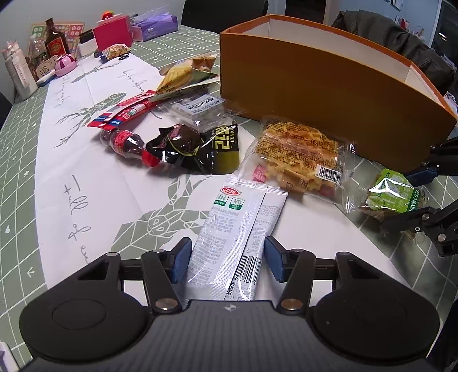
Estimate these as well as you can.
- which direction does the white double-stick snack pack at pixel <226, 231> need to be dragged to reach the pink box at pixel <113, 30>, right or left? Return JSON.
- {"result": "left"}
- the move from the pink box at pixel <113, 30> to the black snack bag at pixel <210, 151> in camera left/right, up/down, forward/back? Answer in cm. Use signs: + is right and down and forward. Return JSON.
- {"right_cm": 36.6, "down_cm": 49.3, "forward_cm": -25.6}
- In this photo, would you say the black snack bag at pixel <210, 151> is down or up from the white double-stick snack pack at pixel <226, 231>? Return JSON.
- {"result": "up"}
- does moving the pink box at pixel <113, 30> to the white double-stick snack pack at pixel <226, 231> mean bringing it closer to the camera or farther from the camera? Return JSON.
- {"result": "closer"}
